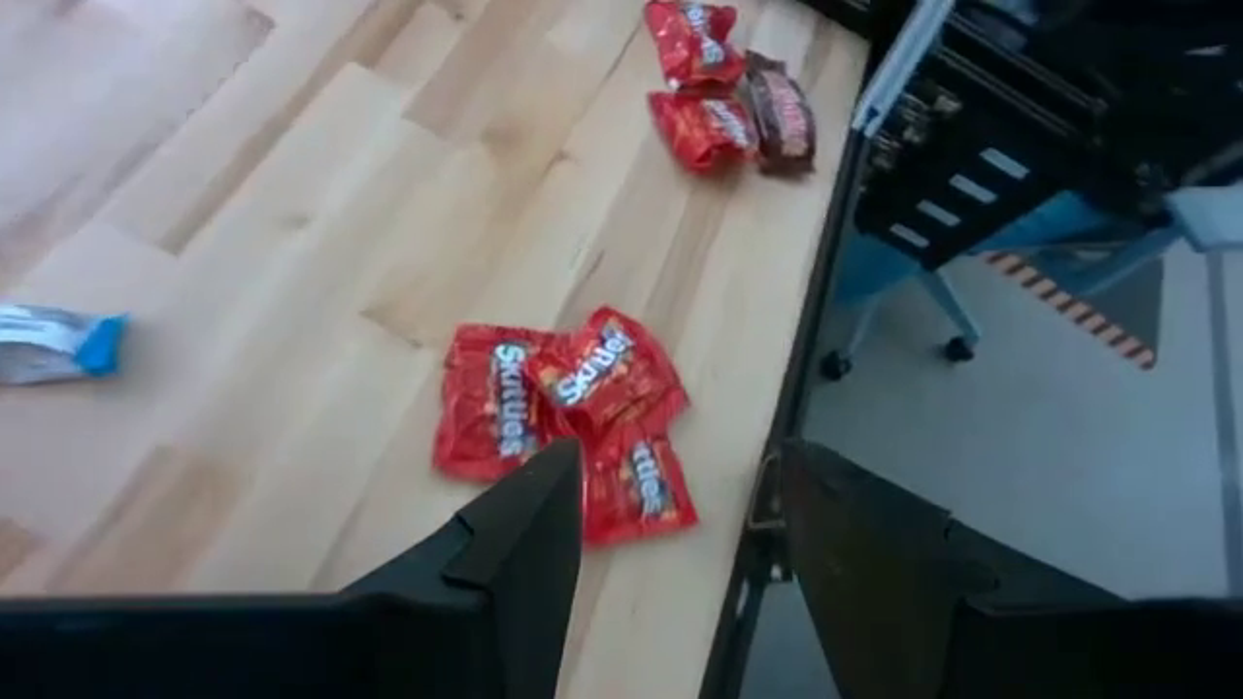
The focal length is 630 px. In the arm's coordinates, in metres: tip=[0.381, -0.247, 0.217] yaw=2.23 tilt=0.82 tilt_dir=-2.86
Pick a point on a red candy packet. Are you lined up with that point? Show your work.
Red candy packet: pixel (498, 426)
Where the gripper would land if it went straight down: (482, 564)
Error right in the picture ≈ 0.002 m
Error up in the picture ≈ 0.066 m
Picture right, in the arm's axes = (cos(yaw), sin(yaw)) = (cos(2.23), sin(2.23)) = (-0.612, 0.790)
Picture up, in the arm's axes = (-sin(yaw), cos(yaw)) = (-0.790, -0.612)
Move = error right × picture right + error up × picture up = 0.002 × (-0.612, 0.790) + 0.066 × (-0.790, -0.612) = (-0.053, -0.039) m
New position = tip + move = (0.381, -0.247) + (-0.053, -0.039) = (0.328, -0.286) m
Distance to move = √((-0.053)² + (-0.039)²) = 0.066 m
Lined up (within 0.02 m)? 0.066 ≥ 0.02, so no
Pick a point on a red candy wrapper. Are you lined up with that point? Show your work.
Red candy wrapper: pixel (705, 125)
Where the gripper would land if it went straight down: (482, 564)
Error right in the picture ≈ 0.120 m
Error up in the picture ≈ 0.280 m
Picture right, in the arm's axes = (cos(yaw), sin(yaw)) = (cos(2.23), sin(2.23)) = (-0.612, 0.790)
Picture up, in the arm's axes = (-sin(yaw), cos(yaw)) = (-0.790, -0.612)
Move = error right × picture right + error up × picture up = 0.120 × (-0.612, 0.790) + 0.280 × (-0.790, -0.612) = (-0.295, -0.077) m
New position = tip + move = (0.381, -0.247) + (-0.295, -0.077) = (0.086, -0.324) m
Distance to move = √((-0.295)² + (-0.077)²) = 0.305 m
Lined up (within 0.02 m)? 0.305 ≥ 0.02, so no
